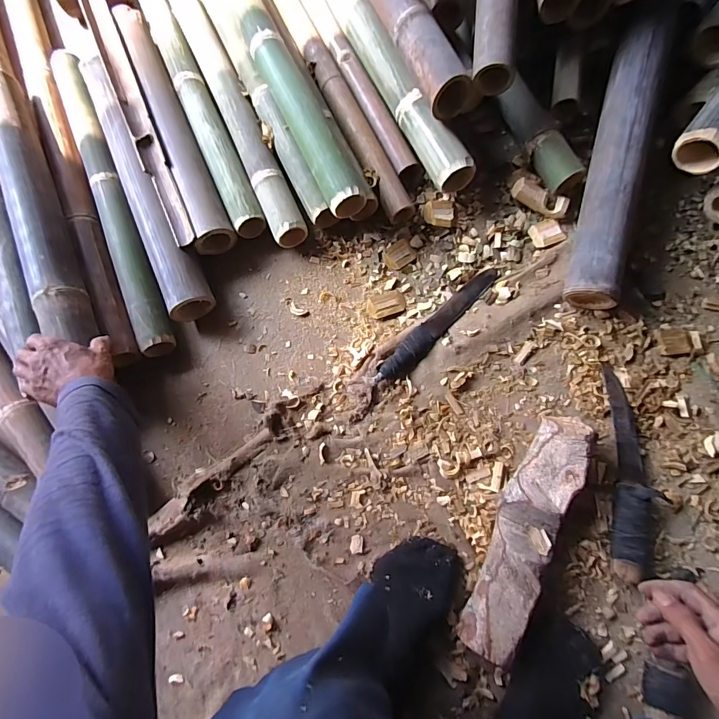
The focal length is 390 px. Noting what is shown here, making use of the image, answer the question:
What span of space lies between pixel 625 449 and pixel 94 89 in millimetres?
1107

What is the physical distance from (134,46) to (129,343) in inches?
22.92

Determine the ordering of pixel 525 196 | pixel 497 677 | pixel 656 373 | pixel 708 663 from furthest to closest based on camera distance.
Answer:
pixel 525 196 > pixel 656 373 > pixel 497 677 > pixel 708 663

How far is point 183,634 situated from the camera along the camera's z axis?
575mm

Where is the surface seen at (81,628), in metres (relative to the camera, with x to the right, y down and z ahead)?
(-0.162, 0.157, 0.225)

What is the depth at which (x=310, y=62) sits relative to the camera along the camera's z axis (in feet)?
2.362

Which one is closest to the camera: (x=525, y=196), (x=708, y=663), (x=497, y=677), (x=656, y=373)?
(x=708, y=663)

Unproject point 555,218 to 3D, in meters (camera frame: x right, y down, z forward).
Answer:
(0.334, -0.240, 0.658)

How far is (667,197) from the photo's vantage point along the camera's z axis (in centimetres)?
64.0

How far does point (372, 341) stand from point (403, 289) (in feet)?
0.347

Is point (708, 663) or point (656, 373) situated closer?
point (708, 663)

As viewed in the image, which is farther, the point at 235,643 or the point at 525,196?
the point at 525,196

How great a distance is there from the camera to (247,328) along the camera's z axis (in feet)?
2.224

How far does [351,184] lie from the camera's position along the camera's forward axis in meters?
0.591

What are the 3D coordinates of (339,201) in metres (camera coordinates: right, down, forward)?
(-0.031, -0.244, 0.596)

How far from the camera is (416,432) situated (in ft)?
1.999

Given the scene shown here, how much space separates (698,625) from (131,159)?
3.312ft

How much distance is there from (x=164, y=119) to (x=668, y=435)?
984mm

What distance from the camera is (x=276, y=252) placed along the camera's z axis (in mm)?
706

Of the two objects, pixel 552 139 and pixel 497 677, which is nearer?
pixel 497 677

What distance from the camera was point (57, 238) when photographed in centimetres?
62.6

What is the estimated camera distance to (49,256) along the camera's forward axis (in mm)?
598

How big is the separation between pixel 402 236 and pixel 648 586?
59.1 cm
